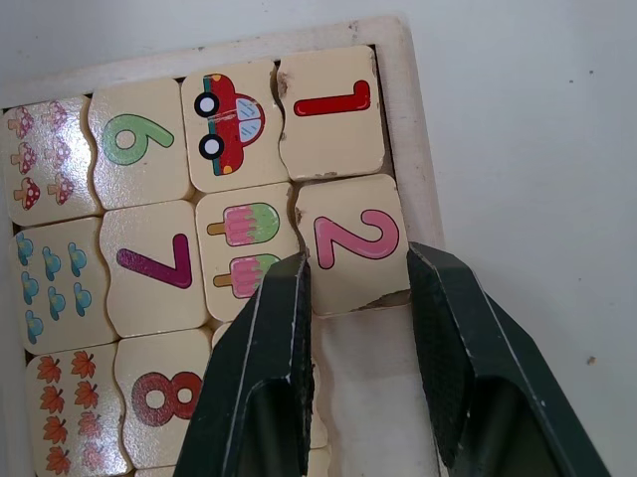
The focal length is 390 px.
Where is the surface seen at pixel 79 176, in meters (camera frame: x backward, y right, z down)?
(-0.113, -0.069, -0.018)

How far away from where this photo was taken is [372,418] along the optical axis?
106 millimetres

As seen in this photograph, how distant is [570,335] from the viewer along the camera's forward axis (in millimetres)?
104

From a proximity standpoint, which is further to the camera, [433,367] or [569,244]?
[569,244]

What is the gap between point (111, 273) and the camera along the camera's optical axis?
0.363 feet

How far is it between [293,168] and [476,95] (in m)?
0.055

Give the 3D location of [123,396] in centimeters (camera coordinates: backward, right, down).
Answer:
(-10.9, -5.4, 4.4)

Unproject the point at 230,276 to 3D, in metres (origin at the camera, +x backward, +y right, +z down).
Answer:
(-0.107, -0.024, 0.010)

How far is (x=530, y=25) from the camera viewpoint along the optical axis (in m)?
0.108

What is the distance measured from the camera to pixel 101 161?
113mm

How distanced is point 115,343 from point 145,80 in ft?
0.250

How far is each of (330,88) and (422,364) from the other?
2.95 inches

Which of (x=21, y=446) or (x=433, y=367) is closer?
(x=433, y=367)

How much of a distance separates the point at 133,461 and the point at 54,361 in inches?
1.43

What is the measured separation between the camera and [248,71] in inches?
4.35

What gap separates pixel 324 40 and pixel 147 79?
0.053m

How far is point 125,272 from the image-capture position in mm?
110

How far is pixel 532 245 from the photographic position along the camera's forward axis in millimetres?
106

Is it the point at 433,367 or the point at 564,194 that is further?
the point at 564,194

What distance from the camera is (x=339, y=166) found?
4.15 inches

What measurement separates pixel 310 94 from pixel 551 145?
0.222 ft
